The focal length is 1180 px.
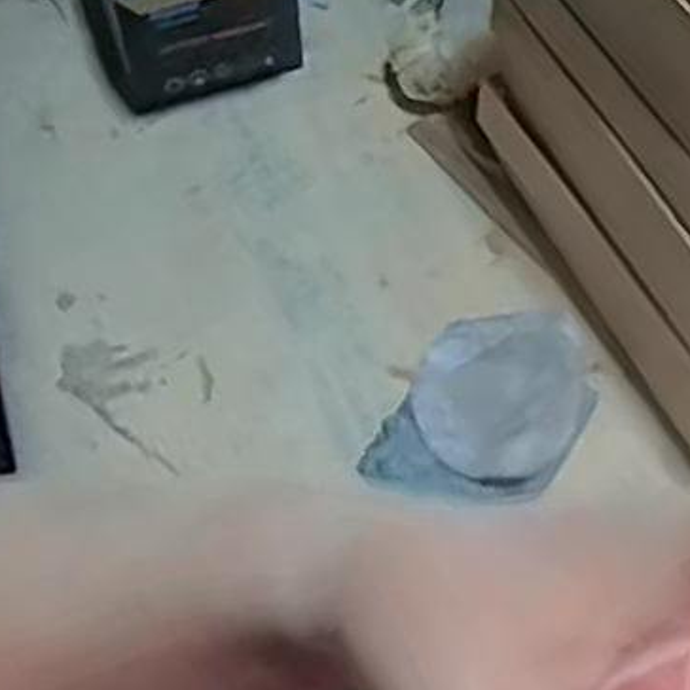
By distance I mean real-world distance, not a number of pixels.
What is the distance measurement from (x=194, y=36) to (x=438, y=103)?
0.187 m

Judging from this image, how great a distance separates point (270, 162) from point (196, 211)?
7.2 cm

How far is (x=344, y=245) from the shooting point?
0.824 m

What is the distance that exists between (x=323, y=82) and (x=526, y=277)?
236 mm

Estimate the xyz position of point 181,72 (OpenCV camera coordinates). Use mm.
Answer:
(-124, -204, 876)

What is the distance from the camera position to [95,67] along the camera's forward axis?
0.913 metres

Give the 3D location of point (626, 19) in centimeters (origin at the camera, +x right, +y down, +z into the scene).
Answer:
(16.9, -19.4, 68.4)

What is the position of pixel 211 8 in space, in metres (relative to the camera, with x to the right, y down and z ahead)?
(-0.095, -0.239, 0.821)

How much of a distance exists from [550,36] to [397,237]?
0.181m

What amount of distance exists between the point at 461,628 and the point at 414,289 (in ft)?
1.899

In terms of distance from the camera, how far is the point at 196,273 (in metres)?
0.809

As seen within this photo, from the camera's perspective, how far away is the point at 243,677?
0.297m

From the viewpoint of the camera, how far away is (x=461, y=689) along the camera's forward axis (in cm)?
22.1

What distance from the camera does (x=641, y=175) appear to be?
736mm

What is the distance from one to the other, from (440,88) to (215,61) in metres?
0.173

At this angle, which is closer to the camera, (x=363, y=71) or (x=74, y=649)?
(x=74, y=649)

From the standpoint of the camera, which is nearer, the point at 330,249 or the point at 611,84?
the point at 611,84

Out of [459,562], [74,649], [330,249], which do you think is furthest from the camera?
[330,249]

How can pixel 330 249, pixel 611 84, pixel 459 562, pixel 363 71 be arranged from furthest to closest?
pixel 363 71 > pixel 330 249 > pixel 611 84 > pixel 459 562

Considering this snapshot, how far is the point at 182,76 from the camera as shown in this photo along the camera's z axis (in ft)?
2.887

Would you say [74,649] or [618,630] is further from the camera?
[74,649]

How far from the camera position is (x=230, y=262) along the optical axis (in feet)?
2.669

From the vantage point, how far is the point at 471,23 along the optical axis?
2.797ft
